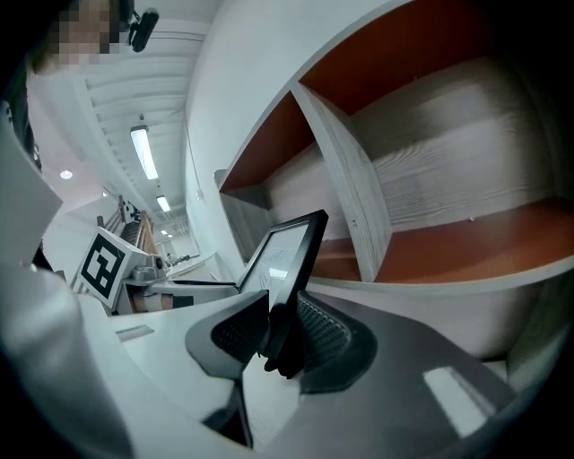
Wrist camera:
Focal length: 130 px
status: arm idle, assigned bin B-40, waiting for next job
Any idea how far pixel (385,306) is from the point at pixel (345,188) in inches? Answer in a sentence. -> As the crow flies, pixel (385,306) to the point at pixel (345,188) is 10.9 inches.
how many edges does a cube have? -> 12 edges
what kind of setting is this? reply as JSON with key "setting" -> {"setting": "indoor room with a wall shelf and ceiling lights"}
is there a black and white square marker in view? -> Yes, there's one on the left side.
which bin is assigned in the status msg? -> B-40
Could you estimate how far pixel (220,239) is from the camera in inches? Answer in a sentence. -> The image puts pixel (220,239) at a depth of 42.7 inches.
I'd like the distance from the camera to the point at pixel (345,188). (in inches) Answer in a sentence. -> The point at pixel (345,188) appears at a camera distance of 4.0 inches.
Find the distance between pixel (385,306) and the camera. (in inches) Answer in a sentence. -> The distance between the lens and pixel (385,306) is 8.7 inches.
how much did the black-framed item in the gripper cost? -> Can't tell from the photo
